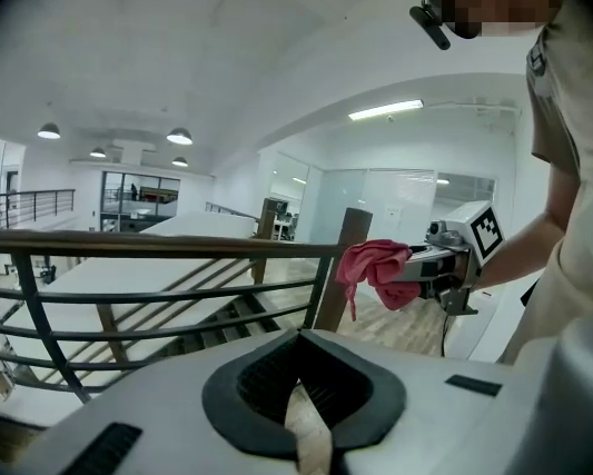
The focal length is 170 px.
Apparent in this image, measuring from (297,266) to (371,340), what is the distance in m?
2.235

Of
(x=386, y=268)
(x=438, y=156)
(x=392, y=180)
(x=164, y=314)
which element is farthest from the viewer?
(x=392, y=180)

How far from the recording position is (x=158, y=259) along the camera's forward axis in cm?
165.9

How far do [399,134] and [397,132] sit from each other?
5.6 cm

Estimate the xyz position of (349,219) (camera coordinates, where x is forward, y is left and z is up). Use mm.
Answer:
(1129, -368, 126)

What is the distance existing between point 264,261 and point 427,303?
3.557 meters

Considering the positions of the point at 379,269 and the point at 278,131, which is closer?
the point at 379,269

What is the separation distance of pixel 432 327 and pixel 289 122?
12.093 ft

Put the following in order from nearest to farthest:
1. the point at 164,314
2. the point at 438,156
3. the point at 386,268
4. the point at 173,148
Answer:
the point at 386,268 → the point at 164,314 → the point at 438,156 → the point at 173,148

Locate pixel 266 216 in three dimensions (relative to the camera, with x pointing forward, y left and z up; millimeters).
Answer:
(2254, 406, 289)

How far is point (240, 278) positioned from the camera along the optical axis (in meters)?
2.329

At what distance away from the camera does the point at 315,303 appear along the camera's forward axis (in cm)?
104.6

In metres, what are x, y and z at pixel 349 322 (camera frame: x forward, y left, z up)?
(1.922, -0.677, -1.069)

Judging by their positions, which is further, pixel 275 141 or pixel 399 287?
pixel 275 141

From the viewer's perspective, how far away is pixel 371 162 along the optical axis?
10.662 feet

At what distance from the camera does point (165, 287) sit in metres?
1.742

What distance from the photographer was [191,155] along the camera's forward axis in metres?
5.406

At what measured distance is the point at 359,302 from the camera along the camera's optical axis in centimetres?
253.7

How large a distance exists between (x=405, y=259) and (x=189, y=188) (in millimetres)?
7503

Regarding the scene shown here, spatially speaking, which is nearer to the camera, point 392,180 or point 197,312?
point 197,312

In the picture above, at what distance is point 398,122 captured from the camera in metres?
2.685

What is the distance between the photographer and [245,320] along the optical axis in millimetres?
759

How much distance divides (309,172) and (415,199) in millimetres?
2401
